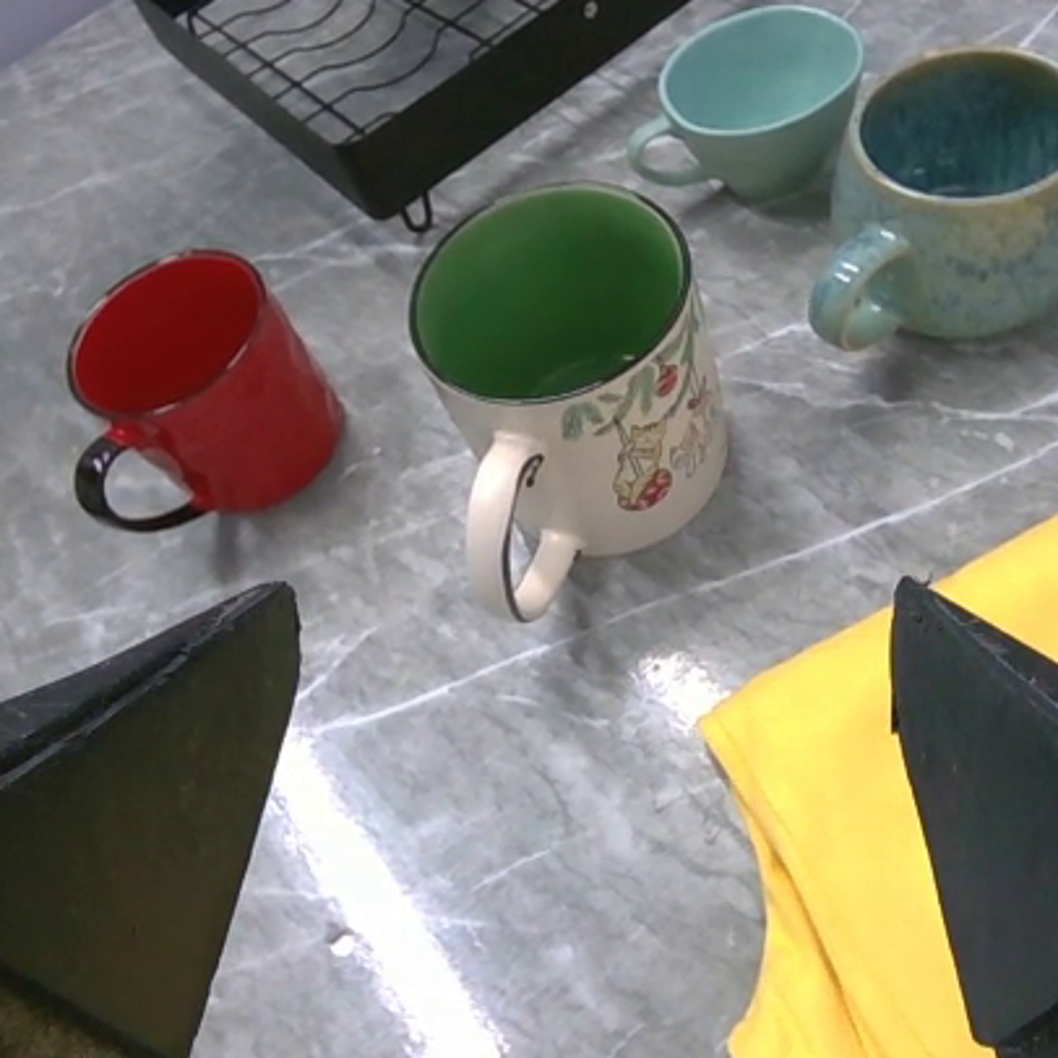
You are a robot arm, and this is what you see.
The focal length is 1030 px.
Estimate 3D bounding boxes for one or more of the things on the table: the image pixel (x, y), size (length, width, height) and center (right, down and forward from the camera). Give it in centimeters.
white mug: [561, 332]; [14.0, 10.1, 10.9]; [2.3, -4.1, 38.7] cm
red mug: [191, 366]; [10.7, 8.9, 8.6]; [-14.6, -5.4, 46.5] cm

